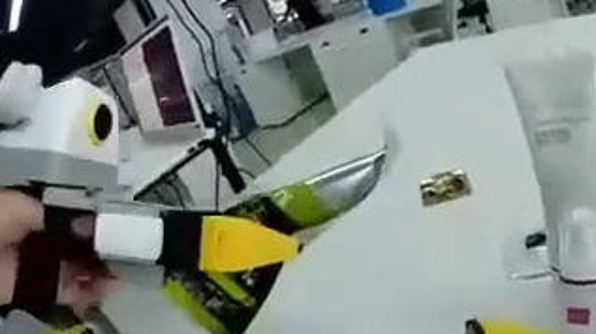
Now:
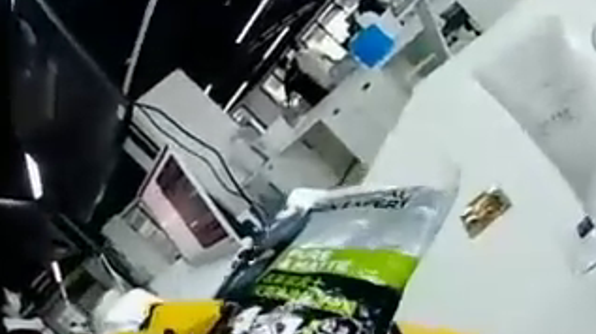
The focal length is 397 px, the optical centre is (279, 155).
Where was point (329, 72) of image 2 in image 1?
[334, 4]
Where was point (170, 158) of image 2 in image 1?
[164, 29]
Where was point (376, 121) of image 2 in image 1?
[362, 66]
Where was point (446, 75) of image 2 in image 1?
[448, 54]
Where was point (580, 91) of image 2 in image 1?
[586, 122]
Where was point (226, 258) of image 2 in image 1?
[184, 141]
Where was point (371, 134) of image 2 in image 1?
[352, 76]
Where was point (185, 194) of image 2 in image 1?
[165, 68]
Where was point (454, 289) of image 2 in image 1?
[393, 246]
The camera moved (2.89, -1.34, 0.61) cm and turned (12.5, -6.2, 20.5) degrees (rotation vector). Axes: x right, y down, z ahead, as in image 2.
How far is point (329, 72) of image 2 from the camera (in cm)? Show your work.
Match in image 1: (334, 4)
Lens distortion: too large to triangulate
Estimated depth: about 449.7 cm
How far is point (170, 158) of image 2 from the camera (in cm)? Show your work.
Match in image 1: (164, 29)
Lens distortion: too large to triangulate
Estimated depth: about 76.6 cm
